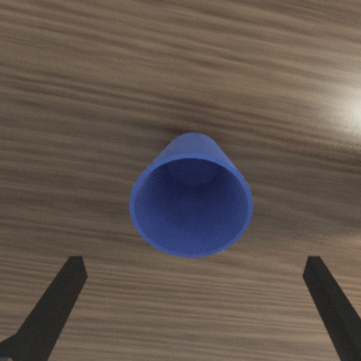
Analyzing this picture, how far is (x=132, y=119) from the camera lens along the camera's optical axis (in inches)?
8.55

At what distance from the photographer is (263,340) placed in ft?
1.143

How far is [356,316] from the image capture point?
0.252 ft

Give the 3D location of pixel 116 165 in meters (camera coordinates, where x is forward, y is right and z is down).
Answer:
(0.238, -0.059, -0.014)

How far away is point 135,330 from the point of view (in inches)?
13.74

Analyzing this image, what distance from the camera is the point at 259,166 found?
0.229 m

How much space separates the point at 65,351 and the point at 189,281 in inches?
8.92

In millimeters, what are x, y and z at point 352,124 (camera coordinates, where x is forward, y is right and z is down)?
(205, 154, -51)

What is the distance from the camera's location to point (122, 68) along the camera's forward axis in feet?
0.654

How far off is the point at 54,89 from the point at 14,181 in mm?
103

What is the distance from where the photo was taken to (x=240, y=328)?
13.34 inches

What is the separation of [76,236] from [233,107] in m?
0.211

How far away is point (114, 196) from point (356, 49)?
24.7 cm

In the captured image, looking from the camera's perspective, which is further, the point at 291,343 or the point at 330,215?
the point at 291,343

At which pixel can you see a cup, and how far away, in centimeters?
[191,199], 22.1 centimeters

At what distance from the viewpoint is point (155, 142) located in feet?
0.739
